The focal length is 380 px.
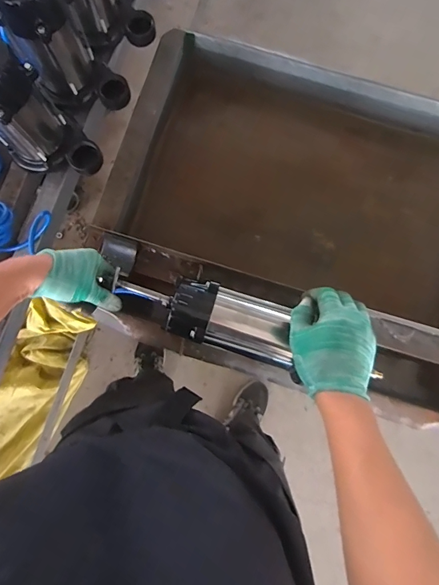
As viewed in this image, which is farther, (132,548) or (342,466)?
(342,466)

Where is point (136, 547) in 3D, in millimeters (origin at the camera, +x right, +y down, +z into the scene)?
(-58, 173, 278)

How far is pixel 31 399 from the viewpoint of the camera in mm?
1225

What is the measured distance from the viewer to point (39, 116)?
1.882 feet

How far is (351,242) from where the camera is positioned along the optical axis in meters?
0.833

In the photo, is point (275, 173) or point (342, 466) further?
point (275, 173)

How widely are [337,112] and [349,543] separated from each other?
0.709 meters

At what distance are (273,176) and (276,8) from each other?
1180mm

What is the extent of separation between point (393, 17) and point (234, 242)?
1565 mm

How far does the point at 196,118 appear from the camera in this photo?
0.775m

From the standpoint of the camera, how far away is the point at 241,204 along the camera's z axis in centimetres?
81.3

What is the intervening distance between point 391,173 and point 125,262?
57.8cm

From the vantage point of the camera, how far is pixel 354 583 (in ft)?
1.234

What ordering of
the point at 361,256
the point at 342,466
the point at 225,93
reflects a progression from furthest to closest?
1. the point at 361,256
2. the point at 225,93
3. the point at 342,466

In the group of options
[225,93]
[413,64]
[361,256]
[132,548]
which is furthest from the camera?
[413,64]

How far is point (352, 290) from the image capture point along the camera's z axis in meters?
0.835

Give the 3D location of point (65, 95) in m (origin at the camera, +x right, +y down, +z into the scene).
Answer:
(-0.276, -0.354, 0.634)

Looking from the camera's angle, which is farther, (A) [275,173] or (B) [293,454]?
(B) [293,454]

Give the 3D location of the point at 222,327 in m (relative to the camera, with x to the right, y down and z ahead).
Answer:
(0.004, 0.048, 0.554)

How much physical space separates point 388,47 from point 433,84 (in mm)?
255

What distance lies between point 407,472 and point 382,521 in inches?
51.73

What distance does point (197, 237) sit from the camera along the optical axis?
820 millimetres

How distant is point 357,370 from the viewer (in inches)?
17.91
